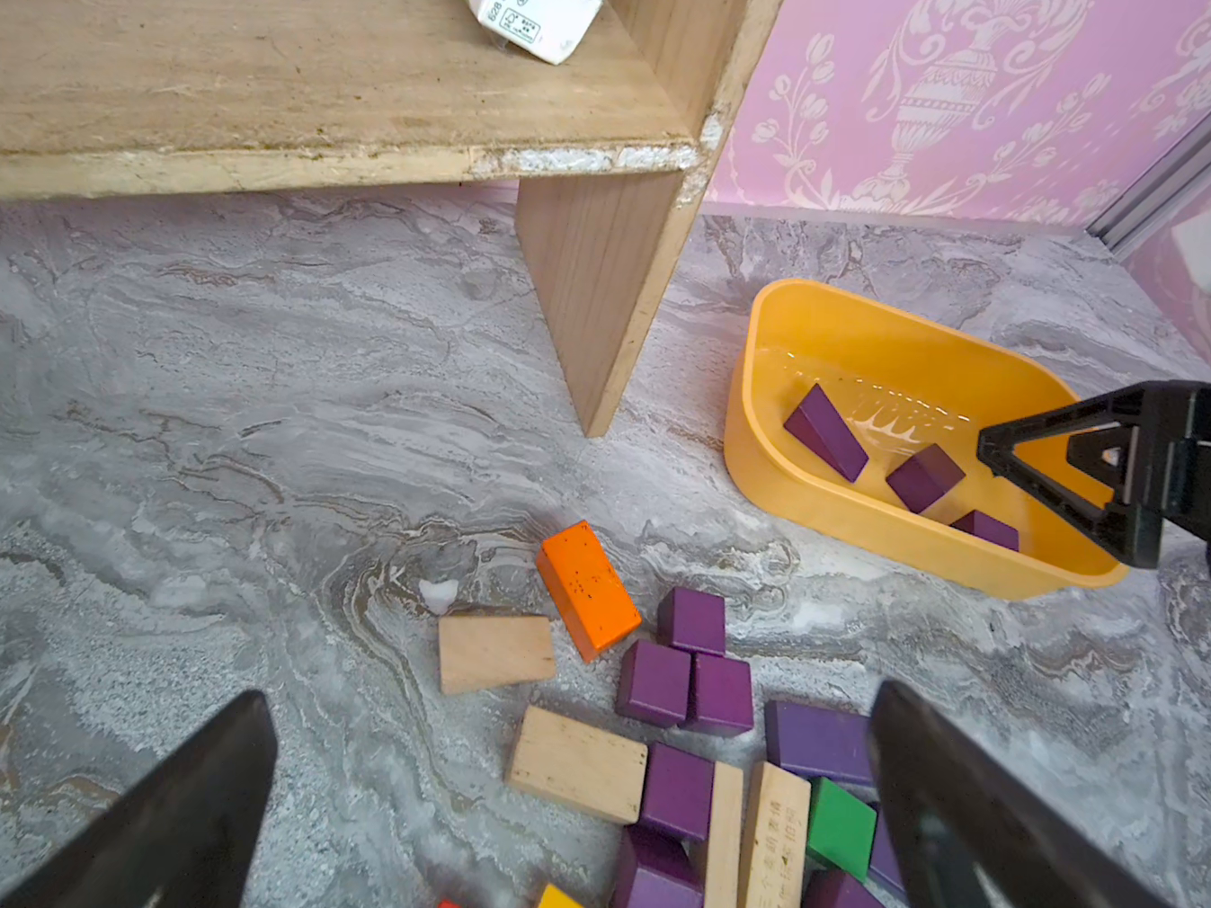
| true distance the orange block @ column 583, row 583 to the yellow bin @ column 913, row 381 | 31.2 cm |
| nearest to cam (the yellow bin|the purple bar @ column 691, row 613) | the purple bar |
| the orange block @ column 583, row 583 aperture needed | 3.5 cm |
| the orange block @ column 583, row 583-the purple brick @ column 817, row 426 closer to camera | the orange block |
